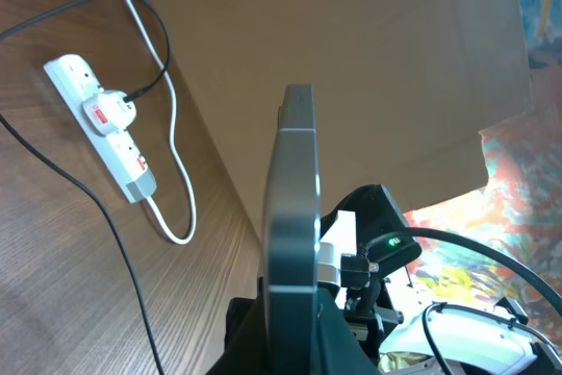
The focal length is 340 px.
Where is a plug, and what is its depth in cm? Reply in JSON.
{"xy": [110, 113], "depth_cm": 40.9}
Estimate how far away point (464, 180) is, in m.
0.902
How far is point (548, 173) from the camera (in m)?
2.369
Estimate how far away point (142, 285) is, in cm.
43.9
